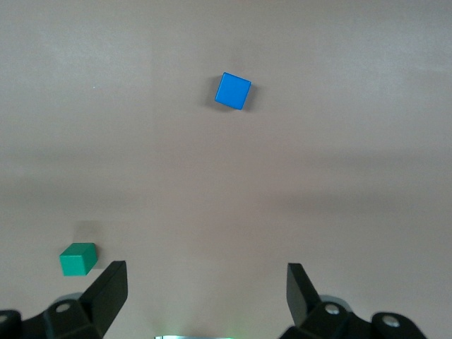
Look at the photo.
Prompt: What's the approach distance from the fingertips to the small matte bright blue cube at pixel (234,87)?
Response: 31.7 centimeters.

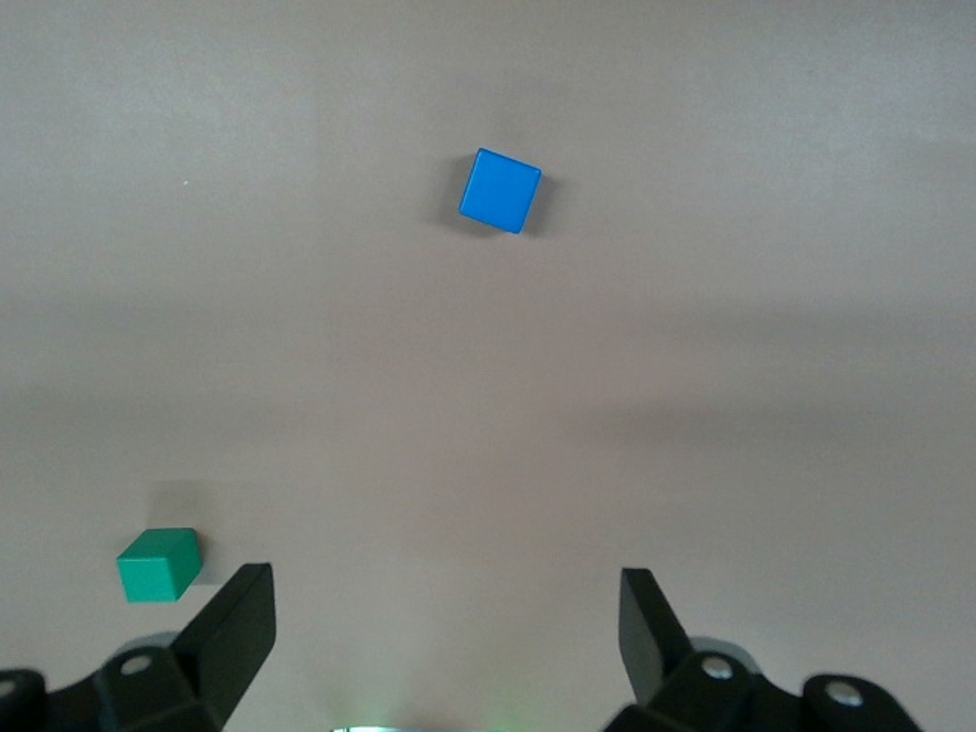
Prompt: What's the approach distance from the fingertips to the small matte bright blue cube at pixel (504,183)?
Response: 29.3 centimeters.

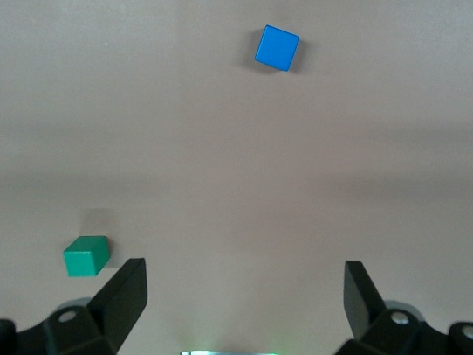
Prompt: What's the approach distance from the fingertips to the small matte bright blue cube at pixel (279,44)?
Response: 31.8 centimeters.

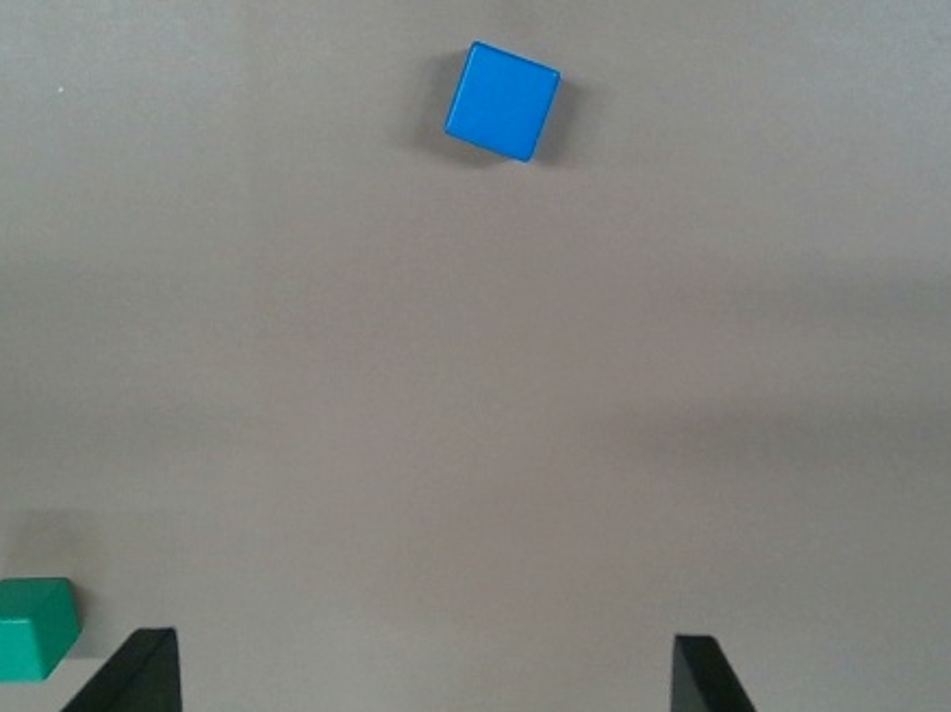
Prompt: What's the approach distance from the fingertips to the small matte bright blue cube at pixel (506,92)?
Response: 30.0 centimeters.

